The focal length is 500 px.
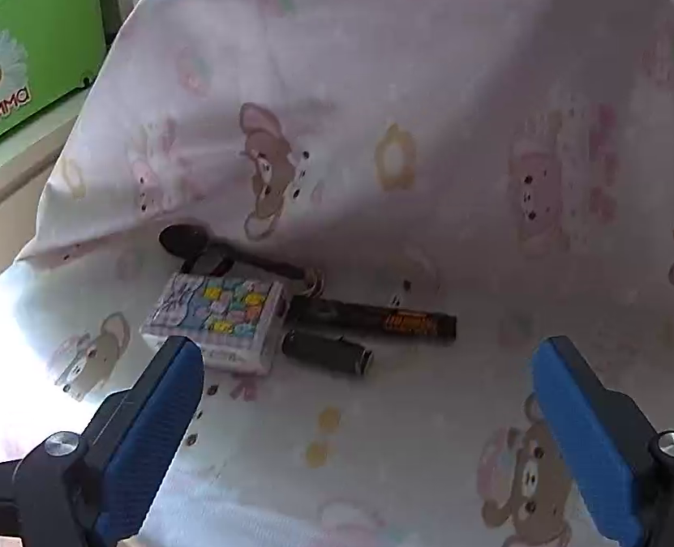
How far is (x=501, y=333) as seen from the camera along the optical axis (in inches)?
11.16

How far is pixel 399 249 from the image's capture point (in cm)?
29.8

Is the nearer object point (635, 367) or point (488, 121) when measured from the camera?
point (488, 121)

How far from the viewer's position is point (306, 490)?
0.226 meters

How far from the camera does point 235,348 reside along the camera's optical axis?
26.3 centimetres

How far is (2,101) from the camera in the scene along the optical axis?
0.480m

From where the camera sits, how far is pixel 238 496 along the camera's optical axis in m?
0.225

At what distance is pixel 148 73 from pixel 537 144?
0.787 ft

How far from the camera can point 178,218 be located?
1.127ft

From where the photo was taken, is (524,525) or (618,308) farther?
(618,308)

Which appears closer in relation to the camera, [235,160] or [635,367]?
[635,367]

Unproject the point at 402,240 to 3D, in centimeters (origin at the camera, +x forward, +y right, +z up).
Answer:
(29.2, 3.9, 1.9)

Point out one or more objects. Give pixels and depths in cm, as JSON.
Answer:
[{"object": "pink bear-print cloth", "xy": [452, 148], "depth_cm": 23.9}, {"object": "small patterned packet", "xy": [218, 320], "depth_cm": 27.2}, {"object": "short dark cylinder", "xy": [328, 352], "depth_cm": 27.5}, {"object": "black spoon-like utensil", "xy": [208, 247], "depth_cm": 34.2}, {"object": "black marker", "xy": [379, 316], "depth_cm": 29.3}]

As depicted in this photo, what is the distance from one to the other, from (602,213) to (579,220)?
0.013 metres

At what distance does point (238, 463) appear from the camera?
238mm

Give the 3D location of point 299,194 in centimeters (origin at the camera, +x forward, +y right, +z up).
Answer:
(29.7, -2.3, 4.7)

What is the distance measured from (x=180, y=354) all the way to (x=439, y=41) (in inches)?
7.17

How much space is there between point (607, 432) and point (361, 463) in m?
0.175
